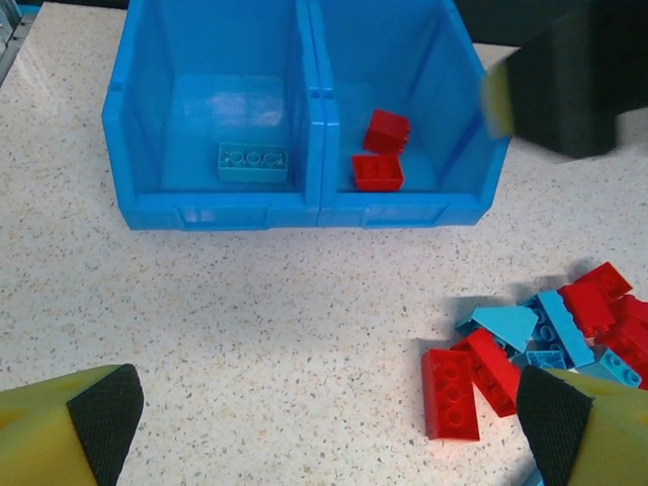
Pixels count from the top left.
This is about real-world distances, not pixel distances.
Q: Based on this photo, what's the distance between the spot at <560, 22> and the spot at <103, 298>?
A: approx. 33.8 cm
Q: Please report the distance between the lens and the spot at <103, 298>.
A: approx. 31.2 cm
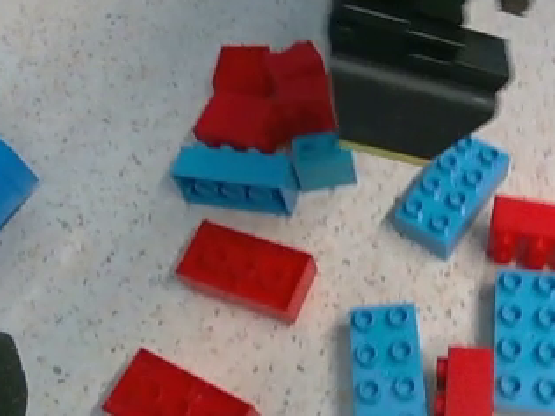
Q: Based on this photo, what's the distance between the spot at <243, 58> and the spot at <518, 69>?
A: approx. 17.0 cm
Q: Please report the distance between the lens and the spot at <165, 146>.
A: approx. 42.6 cm
